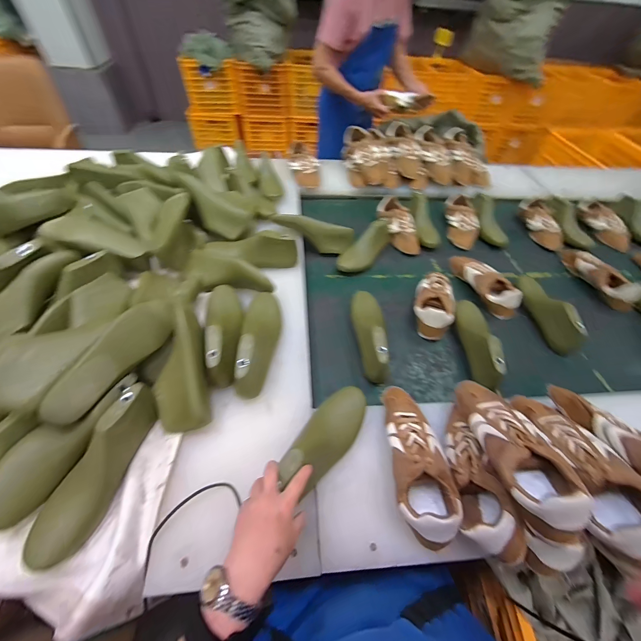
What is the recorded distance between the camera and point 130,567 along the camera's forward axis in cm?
40.3

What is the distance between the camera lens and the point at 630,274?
0.953 meters

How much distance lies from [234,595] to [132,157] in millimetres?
1258

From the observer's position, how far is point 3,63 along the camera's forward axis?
1.442 meters

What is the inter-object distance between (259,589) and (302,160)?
119.9 cm

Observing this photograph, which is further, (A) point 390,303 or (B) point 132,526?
(A) point 390,303

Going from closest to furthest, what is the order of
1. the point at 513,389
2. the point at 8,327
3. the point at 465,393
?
the point at 465,393, the point at 8,327, the point at 513,389

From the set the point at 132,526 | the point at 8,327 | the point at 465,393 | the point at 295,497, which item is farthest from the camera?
the point at 8,327

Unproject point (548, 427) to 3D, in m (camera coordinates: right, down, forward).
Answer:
(0.368, 0.173, 0.473)

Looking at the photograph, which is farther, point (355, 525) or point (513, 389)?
point (513, 389)

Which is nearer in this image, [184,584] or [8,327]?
[184,584]

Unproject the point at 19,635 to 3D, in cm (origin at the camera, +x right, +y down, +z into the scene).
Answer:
(-46.9, 49.0, 45.5)

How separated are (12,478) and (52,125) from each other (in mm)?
2051

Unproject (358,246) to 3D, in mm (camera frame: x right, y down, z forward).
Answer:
(116, -226, 899)

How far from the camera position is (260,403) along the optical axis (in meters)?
0.568

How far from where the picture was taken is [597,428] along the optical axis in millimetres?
463

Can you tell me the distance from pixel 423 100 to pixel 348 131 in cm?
52.6

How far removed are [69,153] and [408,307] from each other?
1246 mm

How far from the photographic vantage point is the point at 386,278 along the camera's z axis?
857mm

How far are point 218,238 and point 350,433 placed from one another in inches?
24.36

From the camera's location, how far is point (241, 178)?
94.5 centimetres

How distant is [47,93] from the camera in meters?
1.585

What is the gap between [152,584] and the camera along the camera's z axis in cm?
40.4
